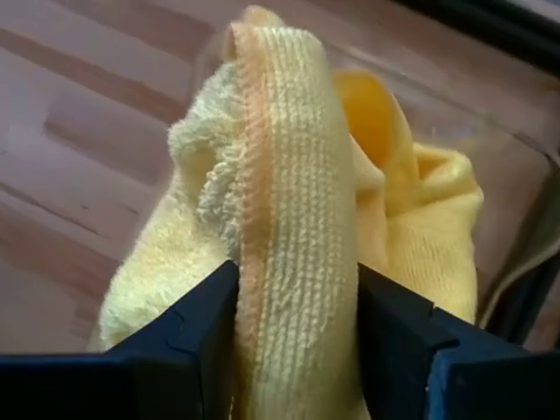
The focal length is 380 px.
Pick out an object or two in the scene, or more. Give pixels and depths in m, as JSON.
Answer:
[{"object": "yellow towel", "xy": [287, 188], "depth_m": 0.085}]

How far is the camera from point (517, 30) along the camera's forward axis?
263 mm

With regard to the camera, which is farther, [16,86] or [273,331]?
[16,86]

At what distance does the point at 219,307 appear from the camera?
0.075m

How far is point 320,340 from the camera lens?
7.9cm

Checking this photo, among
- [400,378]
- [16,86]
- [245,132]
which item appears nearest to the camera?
[400,378]

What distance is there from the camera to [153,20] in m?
0.257

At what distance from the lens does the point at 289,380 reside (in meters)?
0.077

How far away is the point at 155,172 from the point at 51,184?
0.074m

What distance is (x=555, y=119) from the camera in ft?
0.889

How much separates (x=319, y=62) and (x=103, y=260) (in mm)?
219

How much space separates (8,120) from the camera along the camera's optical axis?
0.829ft

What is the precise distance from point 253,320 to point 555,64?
0.297 m

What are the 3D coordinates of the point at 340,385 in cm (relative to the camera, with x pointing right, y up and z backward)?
(1.3, -3.8, -8.3)

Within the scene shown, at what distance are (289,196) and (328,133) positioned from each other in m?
0.019

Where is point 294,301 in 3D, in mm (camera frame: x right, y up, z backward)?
(3, -19, -80)

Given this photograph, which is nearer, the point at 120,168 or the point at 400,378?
the point at 400,378

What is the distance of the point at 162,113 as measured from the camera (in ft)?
0.846
